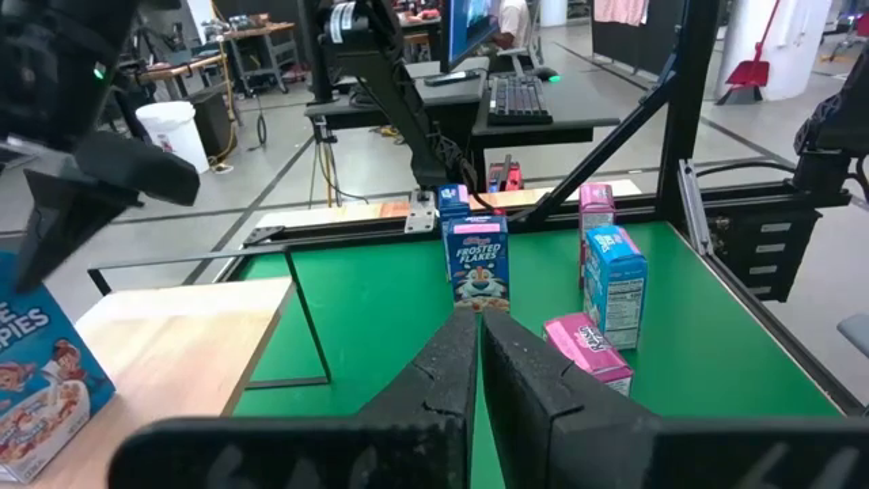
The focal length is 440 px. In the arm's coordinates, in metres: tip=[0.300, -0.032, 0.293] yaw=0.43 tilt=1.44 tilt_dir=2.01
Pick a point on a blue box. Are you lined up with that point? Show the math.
Blue box: at (475, 232)
Spot straight below the gripper: below the picture
Offset right in the picture ≈ 0.019 m
Offset up in the picture ≈ 0.381 m
Picture right, in the arm's axes = (cos(yaw), sin(yaw)) = (cos(0.43), sin(0.43)) = (0.909, 0.417)
Picture up, in the arm's axes = (-sin(yaw), cos(yaw)) = (-0.417, 0.909)
Move = offset right × picture right + offset up × picture up = 0.019 × (0.909, 0.417) + 0.381 × (-0.417, 0.909) = (-0.142, 0.354) m
Target = tip + move = (0.300, -0.032) + (-0.142, 0.354) = (0.158, 0.322) m
Distance to move = √((-0.142)² + 0.354²) = 0.381 m
Lined up (within 0.02 m)? 0.381 ≥ 0.02, so no
